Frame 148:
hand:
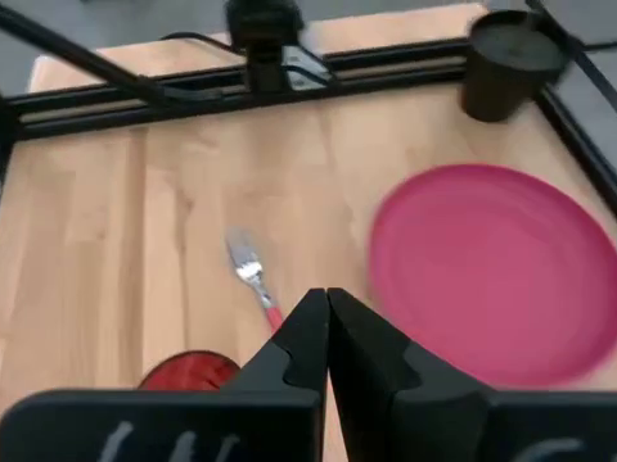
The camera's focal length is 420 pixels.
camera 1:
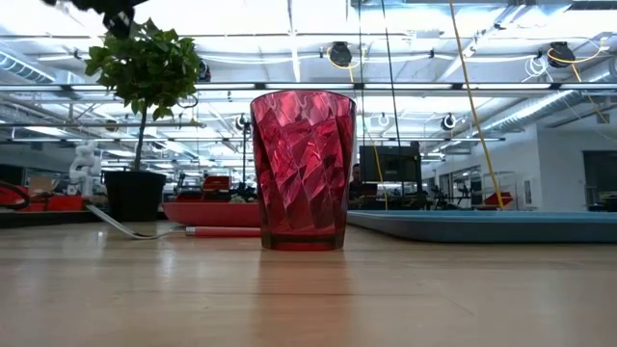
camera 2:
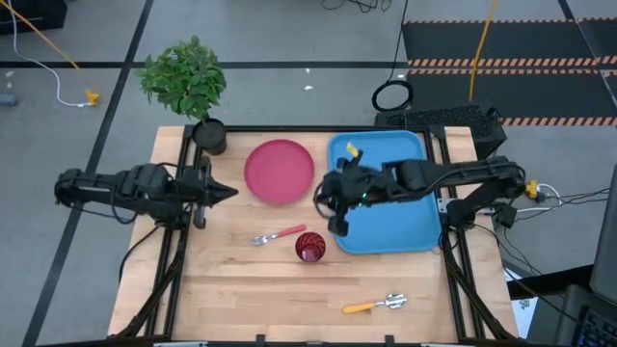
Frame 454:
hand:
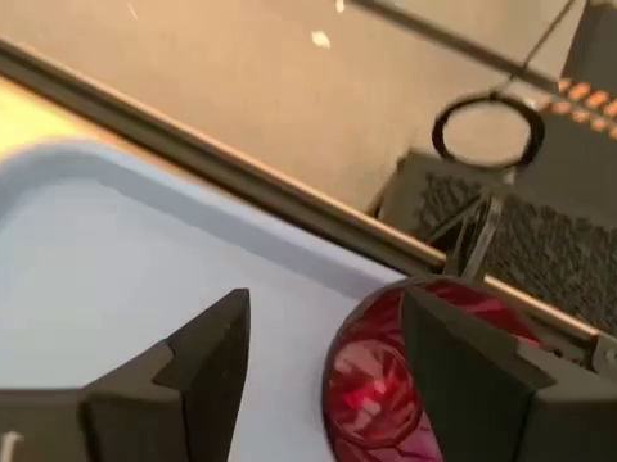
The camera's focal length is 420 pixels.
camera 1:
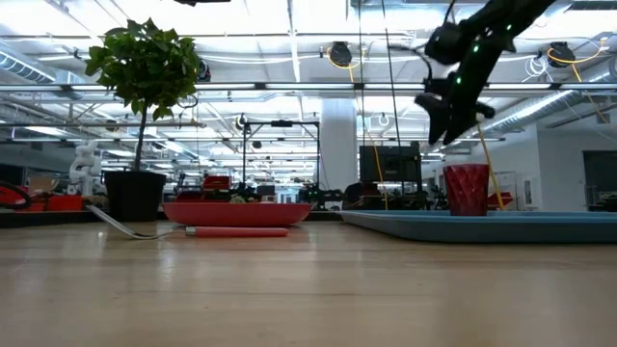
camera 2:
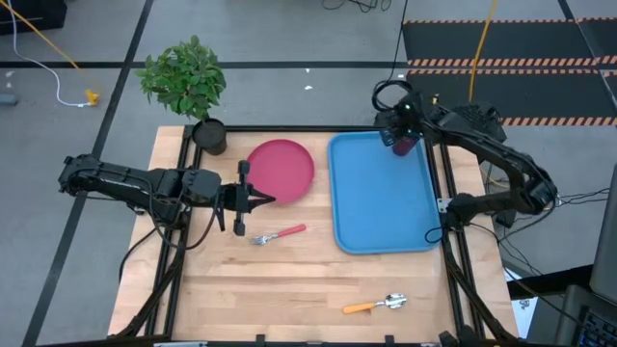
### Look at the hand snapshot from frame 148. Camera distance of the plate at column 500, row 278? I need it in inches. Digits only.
17.4

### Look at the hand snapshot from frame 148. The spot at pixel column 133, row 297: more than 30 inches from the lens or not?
no

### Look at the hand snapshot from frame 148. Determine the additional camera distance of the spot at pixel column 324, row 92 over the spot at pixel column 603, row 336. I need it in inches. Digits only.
7.4

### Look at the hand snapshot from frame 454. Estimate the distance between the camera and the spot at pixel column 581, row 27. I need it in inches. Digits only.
60.1

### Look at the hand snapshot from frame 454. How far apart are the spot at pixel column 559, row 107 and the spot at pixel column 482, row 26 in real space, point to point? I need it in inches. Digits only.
16.2

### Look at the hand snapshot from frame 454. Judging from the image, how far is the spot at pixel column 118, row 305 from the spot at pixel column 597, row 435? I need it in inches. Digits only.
9.7

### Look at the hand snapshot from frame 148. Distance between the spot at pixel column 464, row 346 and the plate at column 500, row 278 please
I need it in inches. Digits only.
3.5

